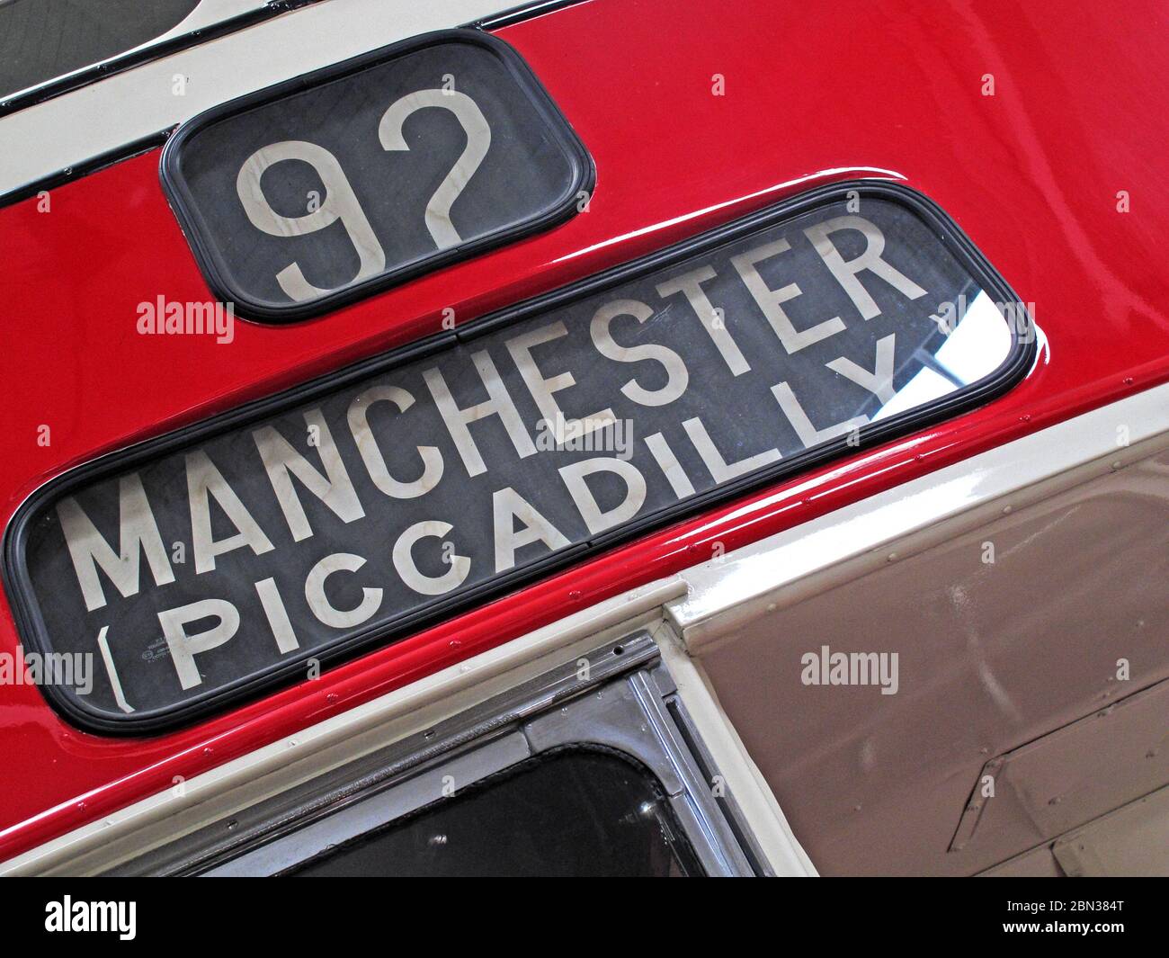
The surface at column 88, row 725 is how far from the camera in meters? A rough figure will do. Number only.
1.6

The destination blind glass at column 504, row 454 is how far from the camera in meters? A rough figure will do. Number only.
1.7

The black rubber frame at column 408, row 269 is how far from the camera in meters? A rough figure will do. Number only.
1.8

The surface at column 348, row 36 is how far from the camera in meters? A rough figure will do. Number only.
1.9

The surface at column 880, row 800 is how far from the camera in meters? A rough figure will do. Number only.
1.8

